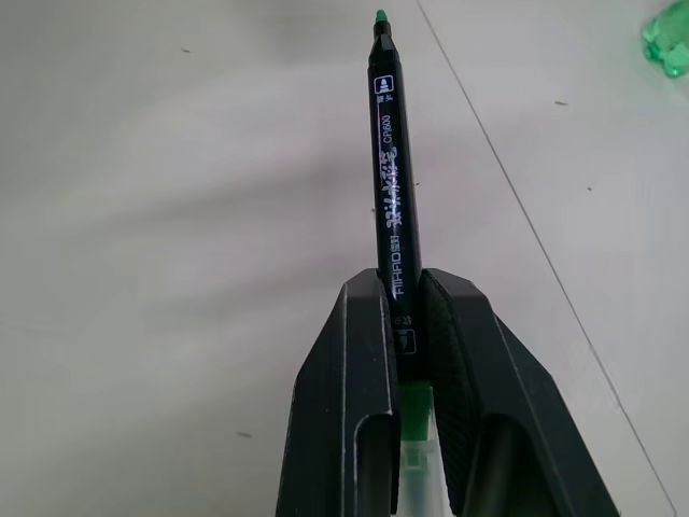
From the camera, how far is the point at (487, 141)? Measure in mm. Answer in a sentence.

Its depth is about 252mm.

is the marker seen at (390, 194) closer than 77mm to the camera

no

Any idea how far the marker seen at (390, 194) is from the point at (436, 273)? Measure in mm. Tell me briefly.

roughly 22mm

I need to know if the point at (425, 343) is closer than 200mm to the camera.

yes

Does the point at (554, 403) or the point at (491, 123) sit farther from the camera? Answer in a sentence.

That's the point at (491, 123).

